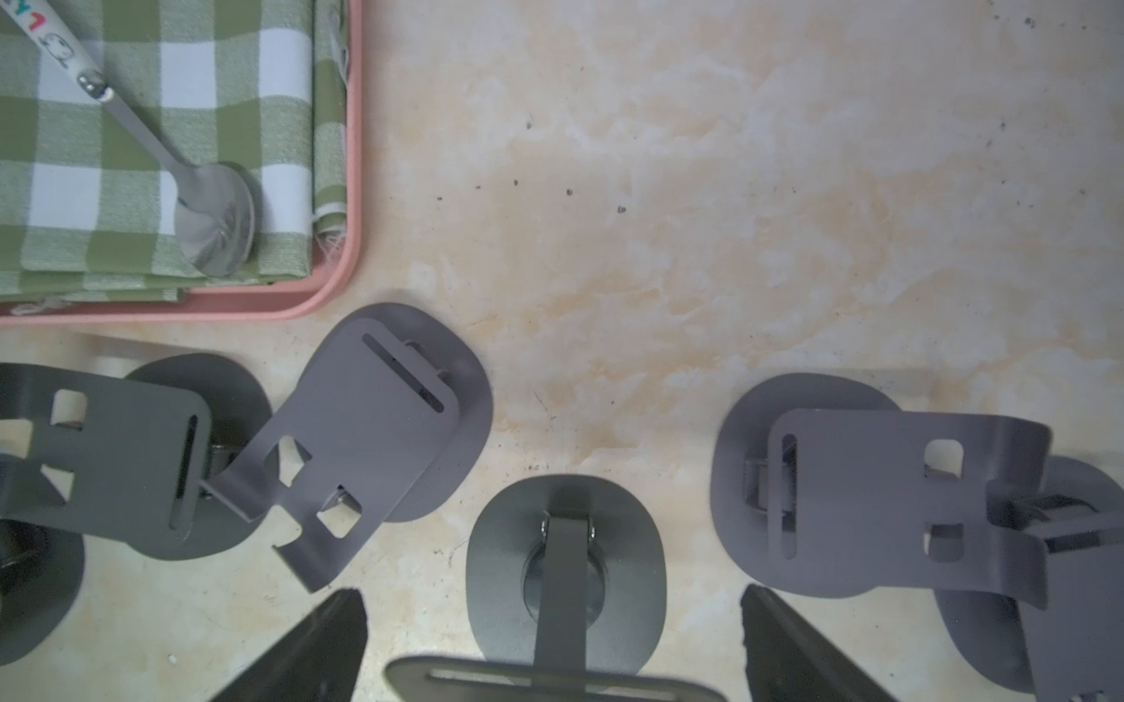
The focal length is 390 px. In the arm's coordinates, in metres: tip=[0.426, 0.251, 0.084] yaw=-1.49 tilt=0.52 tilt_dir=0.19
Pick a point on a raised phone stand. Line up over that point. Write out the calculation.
Raised phone stand: at (621, 546)
Going straight down, the gripper lands at: (566, 522)
Error right in the image ≈ 0.022 m
Error up in the image ≈ -0.011 m
Image right, in the arm's axes = (cos(yaw), sin(yaw)) = (cos(-1.49), sin(-1.49)) = (0.081, -0.997)
Image up, in the arm's axes = (-sin(yaw), cos(yaw)) = (0.997, 0.081)
Move = error right × image right + error up × image up = 0.022 × (0.081, -0.997) + (-0.011) × (0.997, 0.081) = (-0.009, -0.023) m
New position = tip + move = (0.426, 0.251) + (-0.009, -0.023) = (0.417, 0.228) m
Distance to move = √((-0.009)² + (-0.023)²) = 0.025 m
Already lined up (within 0.02 m)? 0.025 ≥ 0.02, so no
